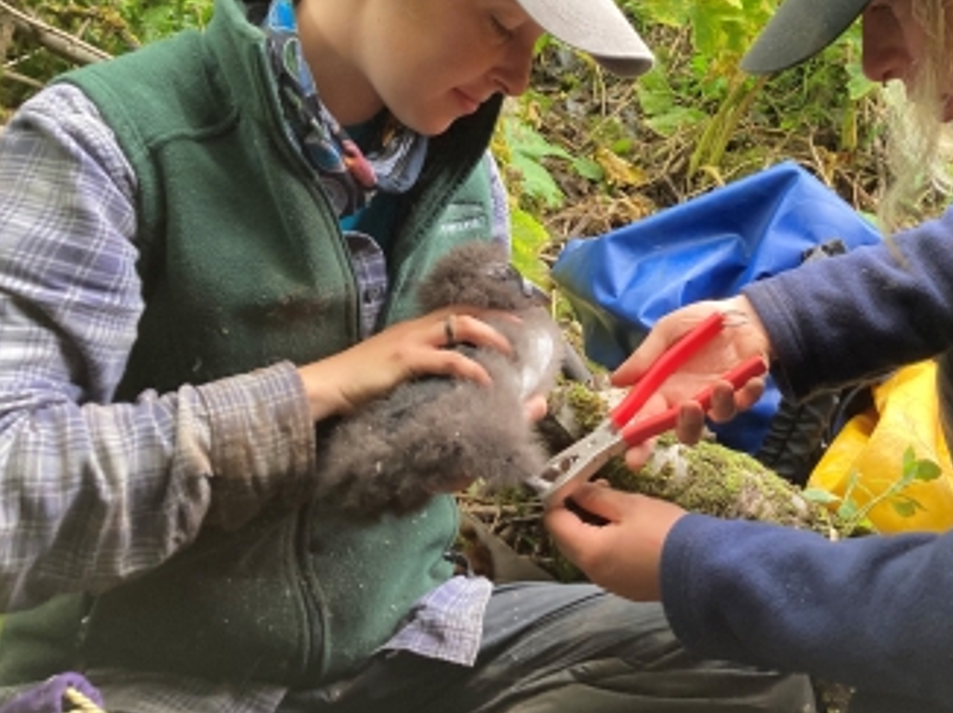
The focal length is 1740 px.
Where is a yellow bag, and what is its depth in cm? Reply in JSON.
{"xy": [887, 457], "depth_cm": 174.0}
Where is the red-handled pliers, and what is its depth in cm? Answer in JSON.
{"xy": [629, 407], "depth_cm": 138.9}
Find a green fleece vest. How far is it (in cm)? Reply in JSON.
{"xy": [238, 322], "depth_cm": 126.6}
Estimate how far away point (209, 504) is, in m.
1.173
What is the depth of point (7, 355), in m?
1.138
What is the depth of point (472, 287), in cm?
129.1
